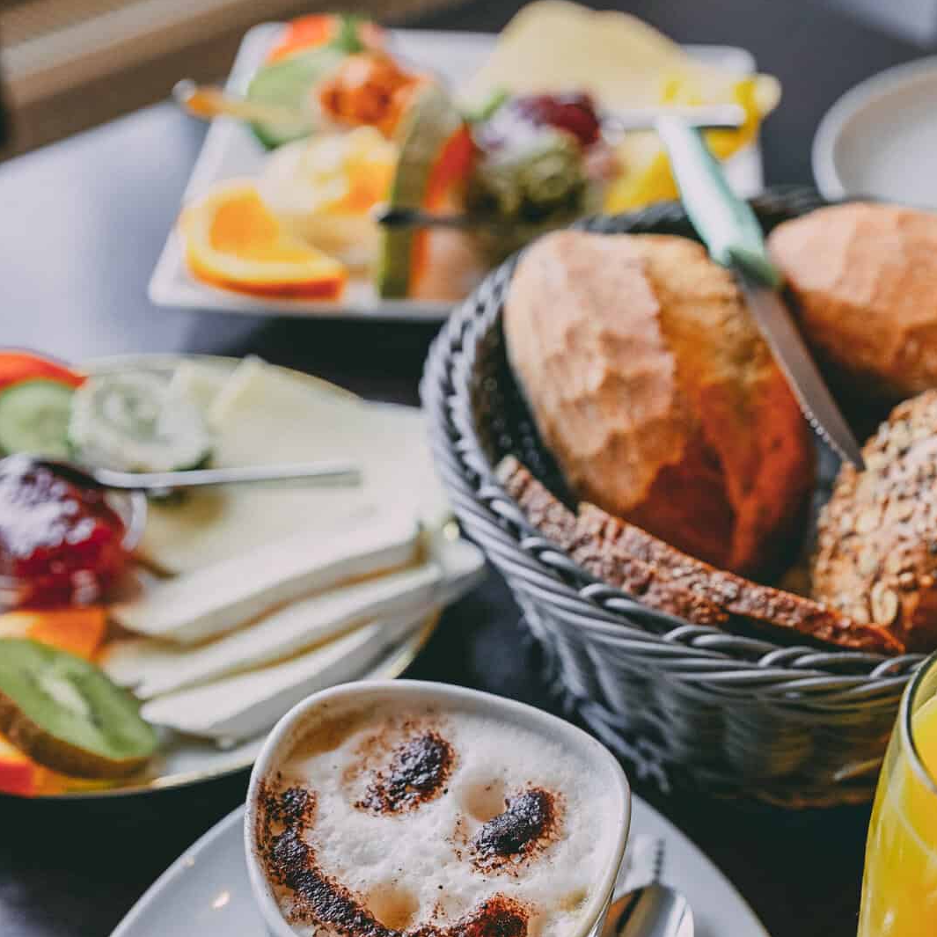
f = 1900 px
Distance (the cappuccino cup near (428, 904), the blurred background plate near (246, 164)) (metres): 0.447
